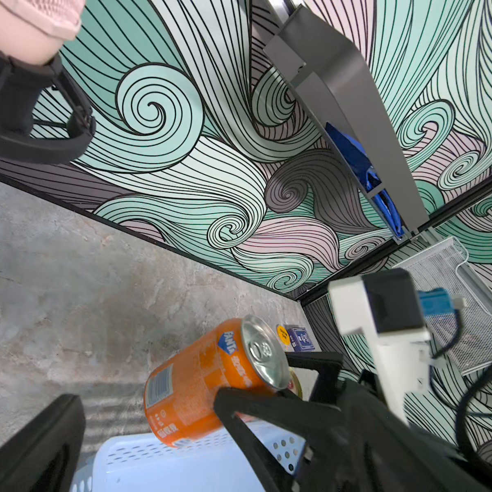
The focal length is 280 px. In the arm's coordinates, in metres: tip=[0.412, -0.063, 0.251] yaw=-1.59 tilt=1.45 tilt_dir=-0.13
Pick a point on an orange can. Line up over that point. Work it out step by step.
Orange can: pixel (199, 382)
Spot straight below the gripper: below the picture
Gap right in the picture ≈ 0.057 m
Gap up in the picture ≈ 0.063 m
Picture right, in the arm's axes = (cos(yaw), sin(yaw)) = (cos(-1.59), sin(-1.59)) = (-0.019, -1.000)
Picture up, in the arm's axes = (-sin(yaw), cos(yaw)) = (1.000, -0.019)
Move = gap right × picture right + gap up × picture up = 0.057 × (-0.019, -1.000) + 0.063 × (1.000, -0.019) = (0.062, -0.058) m
Goal = tip + move = (0.412, -0.063) + (0.062, -0.058) = (0.474, -0.121) m
Distance to move = √(0.062² + (-0.058)²) = 0.085 m
Lined up before the move (within 0.02 m)? 0.085 ≥ 0.02, so no
